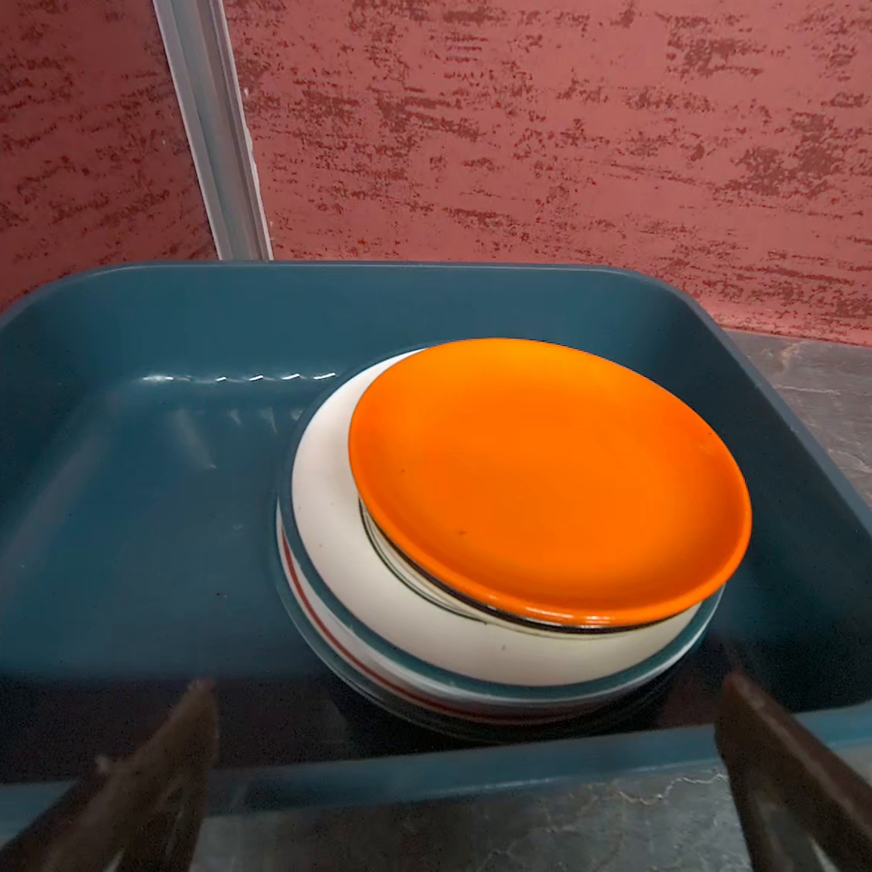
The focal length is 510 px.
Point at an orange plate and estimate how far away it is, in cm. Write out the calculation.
Location: (549, 482)
Endpoints: (351, 423), (746, 544)
Size in pixels = √((746 - 351)² + (544 - 423)²) = 413 px
True size ≈ 14.4 cm
Depth = focal length × true size / size in pixels = 510 × 14.4 / 413 = 17.8 cm
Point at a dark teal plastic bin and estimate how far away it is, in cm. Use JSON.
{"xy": [19, 566], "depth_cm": 21.6}
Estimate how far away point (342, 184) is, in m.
0.431
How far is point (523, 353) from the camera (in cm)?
24.5
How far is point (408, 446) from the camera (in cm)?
19.3
